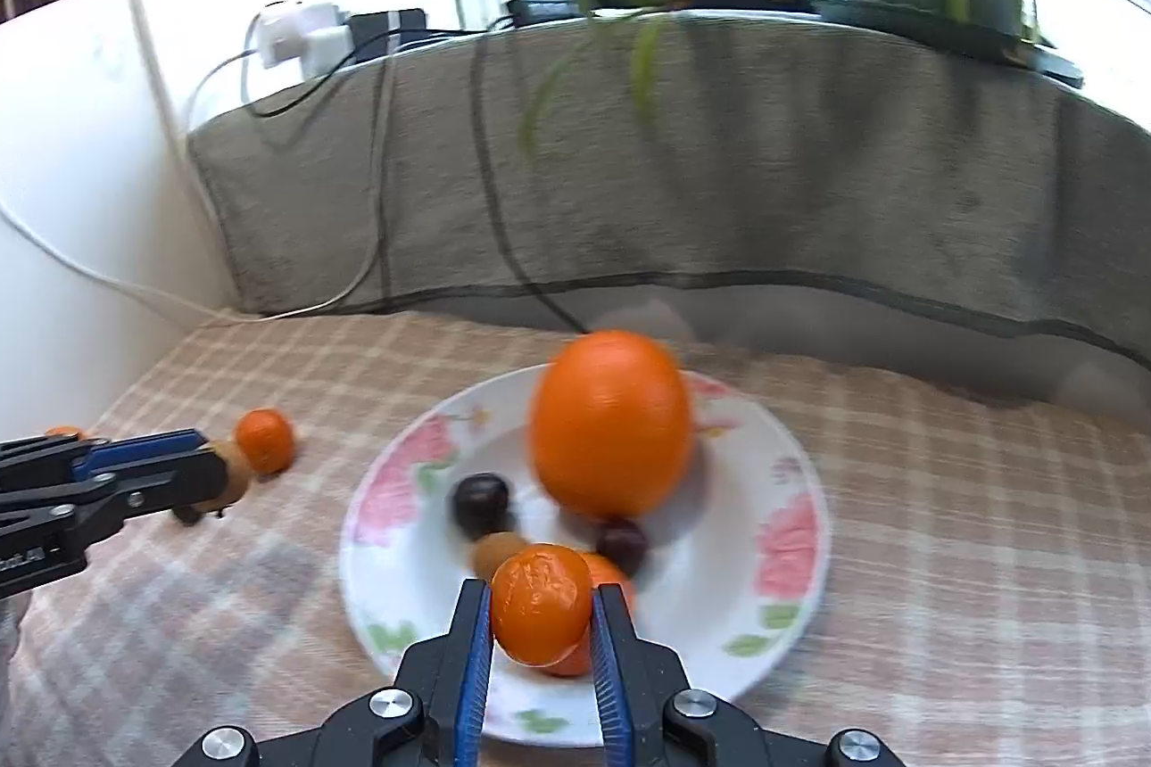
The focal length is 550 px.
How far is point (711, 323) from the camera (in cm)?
33.5
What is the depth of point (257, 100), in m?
0.322
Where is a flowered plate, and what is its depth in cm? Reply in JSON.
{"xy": [732, 579], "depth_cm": 18.1}
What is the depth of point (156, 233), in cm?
40.0
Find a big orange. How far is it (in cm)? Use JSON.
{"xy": [612, 425], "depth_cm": 18.7}
